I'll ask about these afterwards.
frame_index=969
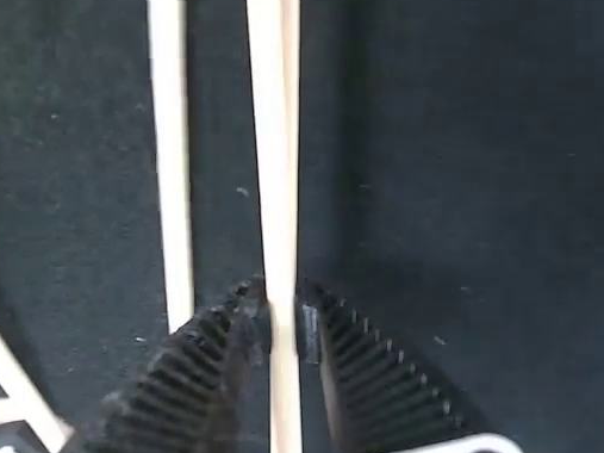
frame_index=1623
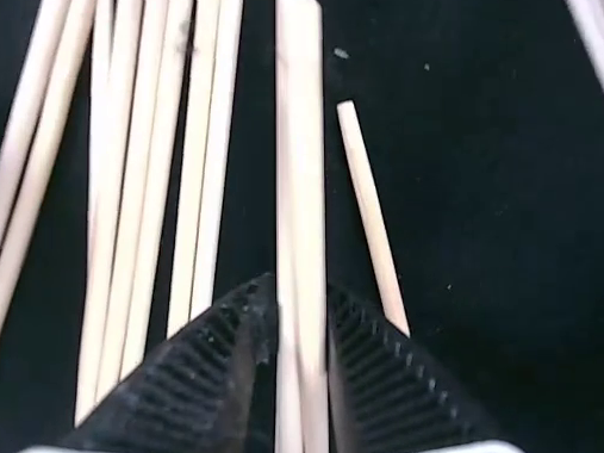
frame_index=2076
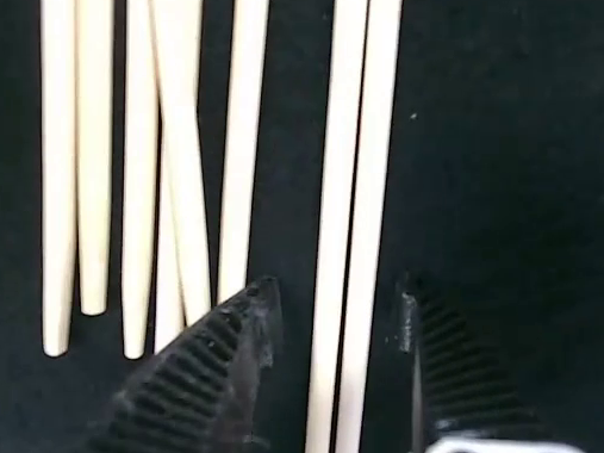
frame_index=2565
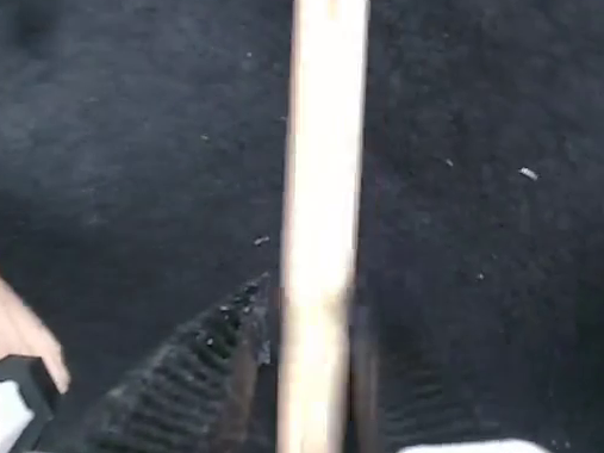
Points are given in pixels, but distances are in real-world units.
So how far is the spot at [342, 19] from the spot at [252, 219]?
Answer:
About 4.7 cm apart.
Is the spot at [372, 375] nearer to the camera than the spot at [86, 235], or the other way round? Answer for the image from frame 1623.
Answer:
It looks like the spot at [372, 375] is nearer.
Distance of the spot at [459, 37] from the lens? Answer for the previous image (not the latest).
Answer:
Approximately 10.4 cm.
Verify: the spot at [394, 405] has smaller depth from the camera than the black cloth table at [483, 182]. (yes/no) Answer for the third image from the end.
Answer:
yes
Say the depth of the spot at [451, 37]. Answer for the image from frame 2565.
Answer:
I'd say 11.7 cm.
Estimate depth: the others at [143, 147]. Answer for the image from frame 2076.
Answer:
10.9 cm or so.
